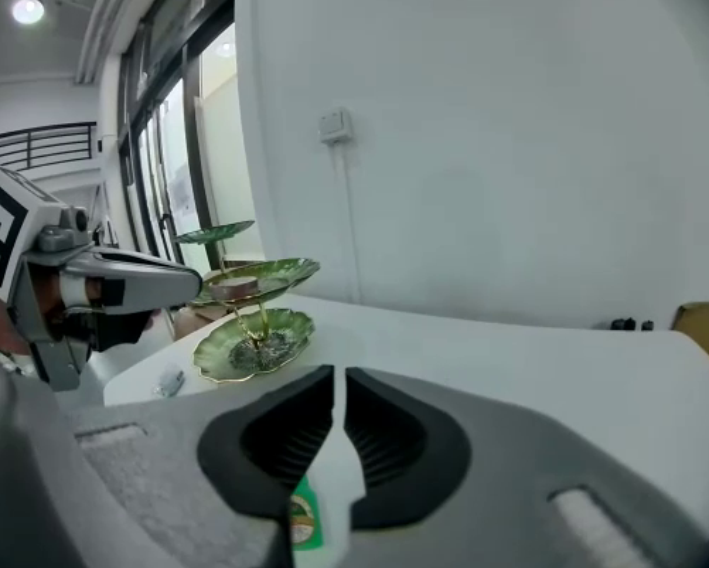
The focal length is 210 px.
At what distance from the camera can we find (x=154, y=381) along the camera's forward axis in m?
0.322

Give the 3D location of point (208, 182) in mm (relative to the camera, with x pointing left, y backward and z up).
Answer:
(1069, -1256, 739)

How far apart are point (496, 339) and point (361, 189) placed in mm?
484

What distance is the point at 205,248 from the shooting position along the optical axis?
4.596 feet

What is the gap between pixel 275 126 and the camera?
57.1 cm

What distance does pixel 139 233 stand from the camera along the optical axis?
2.246 metres

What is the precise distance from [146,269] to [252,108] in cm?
76.9

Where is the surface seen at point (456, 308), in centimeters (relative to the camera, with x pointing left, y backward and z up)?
(-28.1, -56.9, -6.9)

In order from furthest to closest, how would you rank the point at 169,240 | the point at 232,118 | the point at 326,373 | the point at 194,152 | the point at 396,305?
1. the point at 169,240
2. the point at 194,152
3. the point at 232,118
4. the point at 396,305
5. the point at 326,373

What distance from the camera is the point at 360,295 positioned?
0.689 m

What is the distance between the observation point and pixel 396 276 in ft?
2.009

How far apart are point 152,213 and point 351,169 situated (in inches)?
106.65

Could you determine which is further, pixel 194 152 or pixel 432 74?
pixel 194 152

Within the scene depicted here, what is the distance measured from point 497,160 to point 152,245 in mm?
3329

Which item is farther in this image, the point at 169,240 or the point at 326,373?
the point at 169,240

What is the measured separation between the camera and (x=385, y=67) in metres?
0.396

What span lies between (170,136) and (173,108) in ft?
0.872

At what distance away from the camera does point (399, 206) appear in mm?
535

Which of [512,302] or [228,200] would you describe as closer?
[512,302]

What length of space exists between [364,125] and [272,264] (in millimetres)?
441

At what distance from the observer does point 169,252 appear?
178.6cm

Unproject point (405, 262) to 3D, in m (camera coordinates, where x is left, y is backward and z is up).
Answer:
(-0.141, -0.586, 0.058)

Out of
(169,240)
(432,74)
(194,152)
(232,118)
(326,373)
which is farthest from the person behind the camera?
(169,240)
